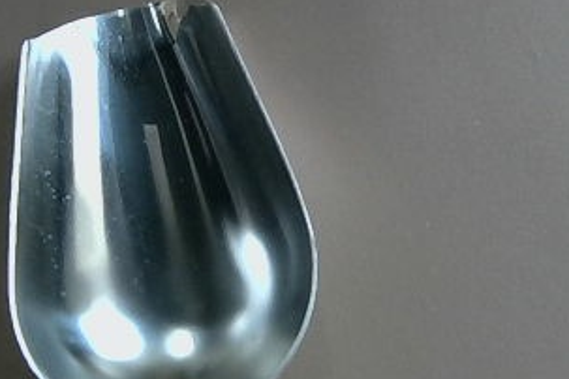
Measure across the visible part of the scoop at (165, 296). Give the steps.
Physical span ≈ 9.5 cm
Edges: (10, 296), (312, 296)
Span in pixels = 312 − 10 = 302 px
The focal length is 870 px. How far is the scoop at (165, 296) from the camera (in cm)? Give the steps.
Distance = focal length × physical span ÷ span in pixels = 870 × 9.5 ÷ 302 = 27.4 cm
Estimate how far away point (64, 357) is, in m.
0.274
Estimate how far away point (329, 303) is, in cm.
30.7
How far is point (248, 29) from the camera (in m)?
0.316
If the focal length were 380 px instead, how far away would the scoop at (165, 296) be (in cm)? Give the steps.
Distance = focal length × physical span ÷ span in pixels = 380 × 9.5 ÷ 302 = 12.0 cm
